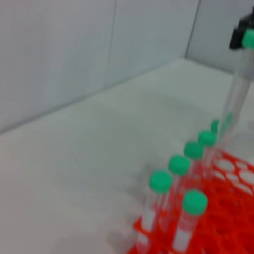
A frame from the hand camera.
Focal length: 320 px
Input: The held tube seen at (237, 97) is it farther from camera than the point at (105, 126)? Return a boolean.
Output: False
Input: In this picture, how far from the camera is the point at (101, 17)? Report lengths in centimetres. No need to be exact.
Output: 60 centimetres
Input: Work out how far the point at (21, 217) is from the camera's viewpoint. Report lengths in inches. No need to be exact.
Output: 15 inches
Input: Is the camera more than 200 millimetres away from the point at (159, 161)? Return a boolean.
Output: True
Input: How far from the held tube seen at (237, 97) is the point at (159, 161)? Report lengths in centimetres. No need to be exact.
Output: 17 centimetres
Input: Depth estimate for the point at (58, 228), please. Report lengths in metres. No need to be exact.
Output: 0.37 metres
